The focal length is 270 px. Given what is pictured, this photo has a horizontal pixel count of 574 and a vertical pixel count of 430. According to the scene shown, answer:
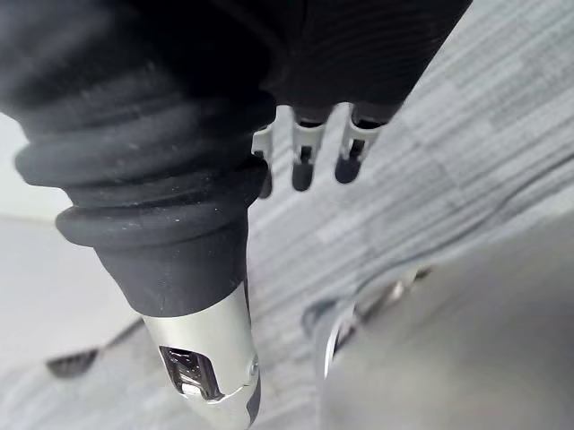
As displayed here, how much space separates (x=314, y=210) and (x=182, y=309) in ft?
1.708

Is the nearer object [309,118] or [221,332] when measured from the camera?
[221,332]

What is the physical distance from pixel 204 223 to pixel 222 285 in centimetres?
2.1

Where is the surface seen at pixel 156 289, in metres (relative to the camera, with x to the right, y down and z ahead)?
(-0.031, 0.016, 0.069)

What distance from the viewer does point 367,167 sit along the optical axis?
0.552m

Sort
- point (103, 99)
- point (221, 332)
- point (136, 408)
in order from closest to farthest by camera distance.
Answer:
point (103, 99) < point (221, 332) < point (136, 408)

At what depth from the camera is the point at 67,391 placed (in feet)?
2.413

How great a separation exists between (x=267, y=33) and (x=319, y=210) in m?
0.526

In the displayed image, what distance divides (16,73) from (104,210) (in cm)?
2.7

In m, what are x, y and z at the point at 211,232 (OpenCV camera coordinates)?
(-0.016, 0.002, 0.064)

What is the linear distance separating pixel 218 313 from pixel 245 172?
0.039 metres

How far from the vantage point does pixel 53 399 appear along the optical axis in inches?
30.90

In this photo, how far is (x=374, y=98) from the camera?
94mm

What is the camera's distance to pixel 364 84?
0.087 metres

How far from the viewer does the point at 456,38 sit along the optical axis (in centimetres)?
52.4

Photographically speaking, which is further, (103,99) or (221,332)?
(221,332)

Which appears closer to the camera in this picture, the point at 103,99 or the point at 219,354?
the point at 103,99

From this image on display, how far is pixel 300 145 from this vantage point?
0.161 meters

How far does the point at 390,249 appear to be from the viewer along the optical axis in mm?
510

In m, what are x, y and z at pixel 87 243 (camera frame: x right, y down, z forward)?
(-0.043, 0.004, 0.061)

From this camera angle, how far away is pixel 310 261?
56.6cm

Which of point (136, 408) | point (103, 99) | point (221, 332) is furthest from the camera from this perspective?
point (136, 408)

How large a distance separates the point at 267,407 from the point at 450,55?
783 millimetres
